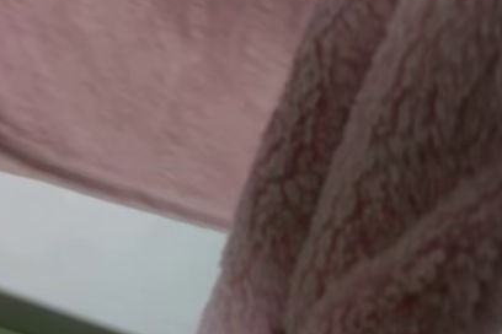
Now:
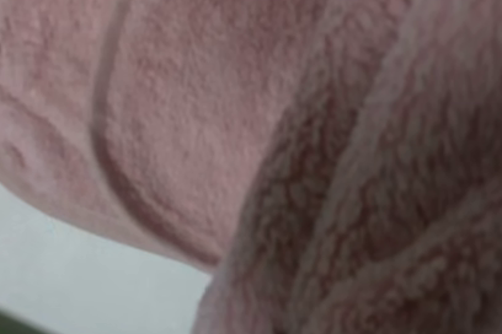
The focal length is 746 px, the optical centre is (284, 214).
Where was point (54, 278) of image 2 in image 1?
out of view
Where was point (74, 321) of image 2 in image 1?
out of view
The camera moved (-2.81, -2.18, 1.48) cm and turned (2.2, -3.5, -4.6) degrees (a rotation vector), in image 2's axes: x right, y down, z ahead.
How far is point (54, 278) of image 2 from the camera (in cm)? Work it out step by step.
Match in image 1: out of view, so can't triangulate
Estimated depth ≈ 21.1 cm
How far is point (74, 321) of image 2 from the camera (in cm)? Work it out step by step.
Match in image 1: out of view, so can't triangulate
Estimated depth ≈ 21.6 cm
